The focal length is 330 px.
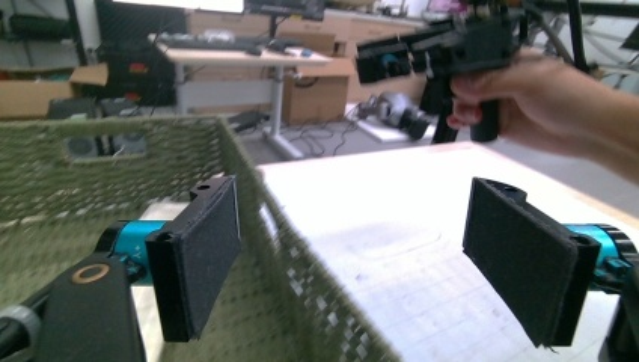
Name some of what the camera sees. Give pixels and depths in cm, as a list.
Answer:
- basket wall [302,257]: 22.8 cm

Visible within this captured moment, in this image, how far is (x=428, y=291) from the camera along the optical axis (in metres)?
0.356

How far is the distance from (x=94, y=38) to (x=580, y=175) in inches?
155.69

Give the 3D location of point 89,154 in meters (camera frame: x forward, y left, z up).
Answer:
(1.398, 0.991, 0.114)

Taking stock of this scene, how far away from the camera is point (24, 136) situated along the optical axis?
329mm

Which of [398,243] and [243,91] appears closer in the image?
[398,243]

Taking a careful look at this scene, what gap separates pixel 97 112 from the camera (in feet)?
5.199

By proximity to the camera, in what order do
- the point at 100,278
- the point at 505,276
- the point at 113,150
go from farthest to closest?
the point at 113,150, the point at 505,276, the point at 100,278

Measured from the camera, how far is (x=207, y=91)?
1873mm

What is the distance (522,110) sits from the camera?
0.889 ft

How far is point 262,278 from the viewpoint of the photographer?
33.6 centimetres

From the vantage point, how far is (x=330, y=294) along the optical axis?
0.646 ft

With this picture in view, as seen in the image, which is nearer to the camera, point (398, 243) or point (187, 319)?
point (187, 319)

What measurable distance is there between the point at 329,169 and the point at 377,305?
0.295 metres

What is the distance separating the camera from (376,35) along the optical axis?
2.982 meters

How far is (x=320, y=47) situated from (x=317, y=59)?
1158 millimetres

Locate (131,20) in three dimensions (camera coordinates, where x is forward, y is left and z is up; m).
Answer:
(2.518, 1.459, 1.248)

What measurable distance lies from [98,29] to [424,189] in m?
2.973
